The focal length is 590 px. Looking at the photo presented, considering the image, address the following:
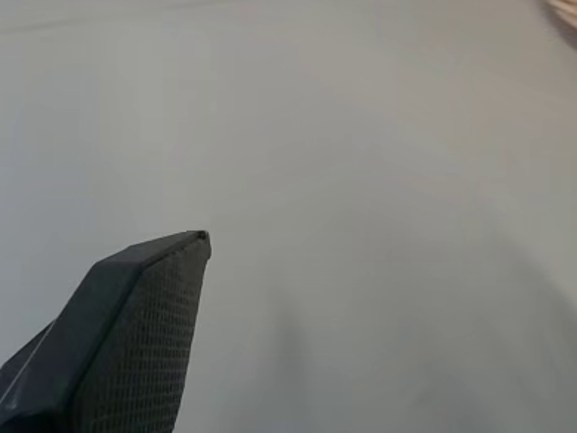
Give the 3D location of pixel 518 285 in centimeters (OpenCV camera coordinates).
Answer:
(6.2, 1.9, 15.2)

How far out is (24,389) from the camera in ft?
0.208

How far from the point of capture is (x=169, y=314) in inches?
3.42

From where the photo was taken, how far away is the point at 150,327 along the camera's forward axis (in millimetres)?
79

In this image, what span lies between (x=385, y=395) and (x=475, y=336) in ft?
0.092

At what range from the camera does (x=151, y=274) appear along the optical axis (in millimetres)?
80

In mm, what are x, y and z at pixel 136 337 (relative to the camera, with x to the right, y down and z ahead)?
(-19, 15, 75)

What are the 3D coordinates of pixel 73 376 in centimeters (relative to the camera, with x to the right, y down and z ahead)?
(-2.2, 1.7, 6.4)

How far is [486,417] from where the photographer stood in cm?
12.5

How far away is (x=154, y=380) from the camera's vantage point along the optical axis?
80 mm

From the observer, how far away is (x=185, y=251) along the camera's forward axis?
0.096m

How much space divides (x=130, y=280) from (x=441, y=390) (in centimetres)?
8.6

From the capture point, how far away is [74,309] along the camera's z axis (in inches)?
2.87

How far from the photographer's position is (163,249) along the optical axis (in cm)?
9.0
